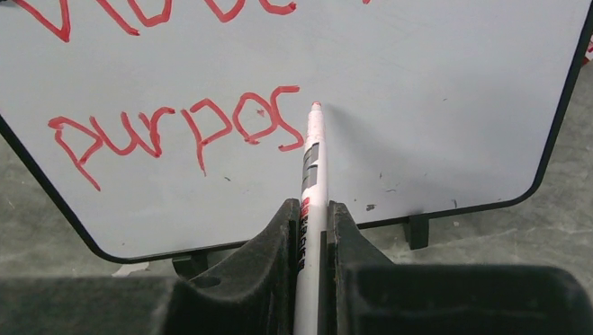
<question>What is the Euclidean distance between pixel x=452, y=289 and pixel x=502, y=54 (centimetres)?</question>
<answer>19.3 cm</answer>
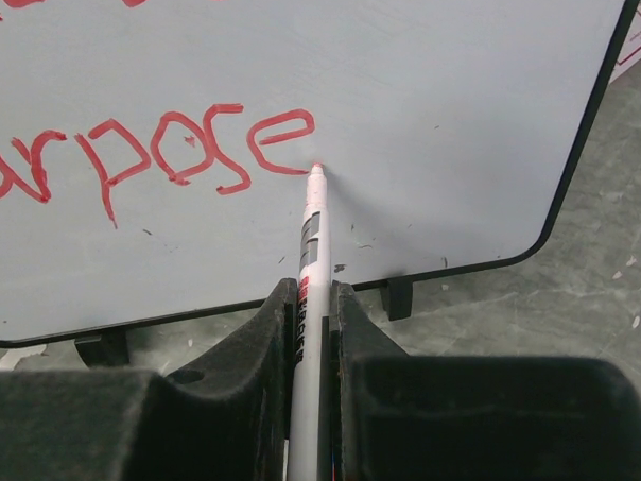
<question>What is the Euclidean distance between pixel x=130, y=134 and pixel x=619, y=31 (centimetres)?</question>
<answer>19.0 cm</answer>
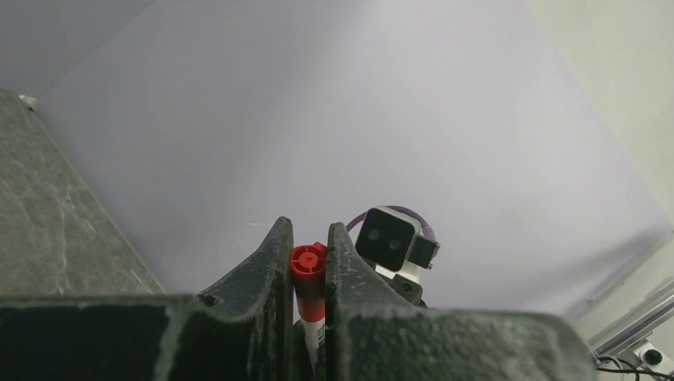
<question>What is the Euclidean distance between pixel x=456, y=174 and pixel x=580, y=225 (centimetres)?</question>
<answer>24.9 cm</answer>
